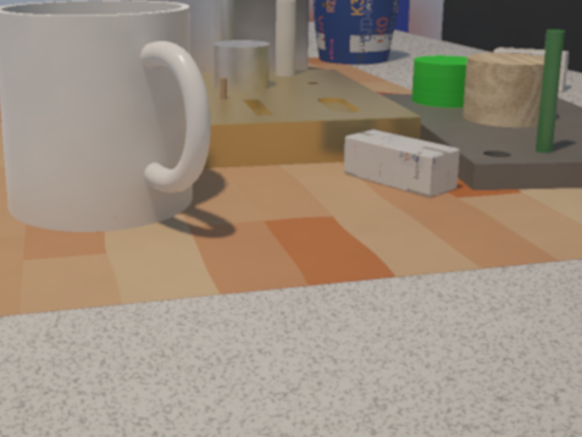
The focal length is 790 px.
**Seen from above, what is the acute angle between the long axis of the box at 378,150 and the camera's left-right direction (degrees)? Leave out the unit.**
45

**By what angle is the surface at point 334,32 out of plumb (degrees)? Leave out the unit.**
8

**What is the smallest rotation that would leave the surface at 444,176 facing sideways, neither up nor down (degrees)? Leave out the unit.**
0

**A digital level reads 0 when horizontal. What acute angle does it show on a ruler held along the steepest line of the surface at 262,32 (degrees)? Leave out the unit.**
90

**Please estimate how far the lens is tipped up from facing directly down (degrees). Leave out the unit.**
70

